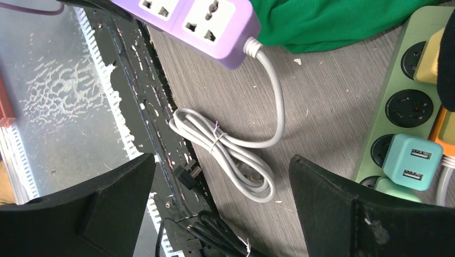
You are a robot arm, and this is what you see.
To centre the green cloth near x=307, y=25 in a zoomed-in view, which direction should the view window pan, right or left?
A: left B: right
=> B
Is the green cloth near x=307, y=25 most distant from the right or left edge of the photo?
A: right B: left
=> B
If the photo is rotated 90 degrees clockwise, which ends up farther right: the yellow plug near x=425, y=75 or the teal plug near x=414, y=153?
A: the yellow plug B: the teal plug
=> A
